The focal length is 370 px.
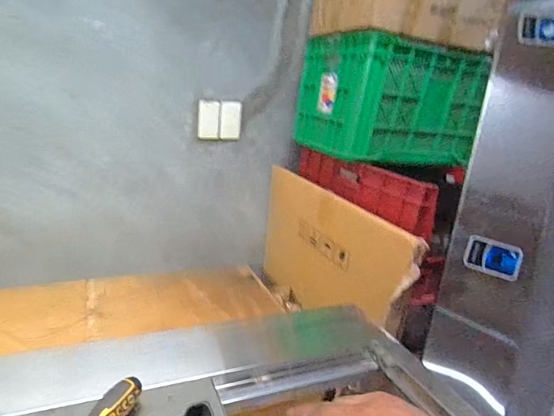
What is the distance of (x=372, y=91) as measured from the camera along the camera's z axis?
962 millimetres

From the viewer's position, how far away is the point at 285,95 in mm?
1243

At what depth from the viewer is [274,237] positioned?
1323mm

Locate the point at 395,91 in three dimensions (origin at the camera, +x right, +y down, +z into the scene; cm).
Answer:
(29.0, -29.3, 97.3)

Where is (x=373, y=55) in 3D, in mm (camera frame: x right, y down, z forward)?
(226, -368, 933)

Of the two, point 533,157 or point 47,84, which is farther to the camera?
point 533,157

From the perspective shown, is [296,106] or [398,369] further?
[296,106]

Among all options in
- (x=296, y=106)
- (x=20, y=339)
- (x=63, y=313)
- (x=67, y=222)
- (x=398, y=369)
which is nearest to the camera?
(x=398, y=369)

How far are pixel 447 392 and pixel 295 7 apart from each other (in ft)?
3.584

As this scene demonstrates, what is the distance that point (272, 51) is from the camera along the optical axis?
117.6cm

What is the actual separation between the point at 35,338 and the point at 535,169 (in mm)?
1330

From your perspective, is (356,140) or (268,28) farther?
(268,28)

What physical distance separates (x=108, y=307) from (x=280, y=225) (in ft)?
2.015

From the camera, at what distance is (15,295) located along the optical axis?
39.49 inches

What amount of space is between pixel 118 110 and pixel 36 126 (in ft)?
0.746

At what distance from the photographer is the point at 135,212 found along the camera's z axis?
3.716 ft

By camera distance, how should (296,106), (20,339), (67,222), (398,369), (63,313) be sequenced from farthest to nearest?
(296,106)
(67,222)
(63,313)
(20,339)
(398,369)

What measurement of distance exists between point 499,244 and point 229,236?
805 mm

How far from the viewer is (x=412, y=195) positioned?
0.904 m

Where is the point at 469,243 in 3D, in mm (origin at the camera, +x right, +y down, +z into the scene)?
(464, 89, 961)

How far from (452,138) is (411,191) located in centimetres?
34.9

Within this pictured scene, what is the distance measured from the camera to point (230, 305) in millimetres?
1162

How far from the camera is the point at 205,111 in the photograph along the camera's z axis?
113.5cm
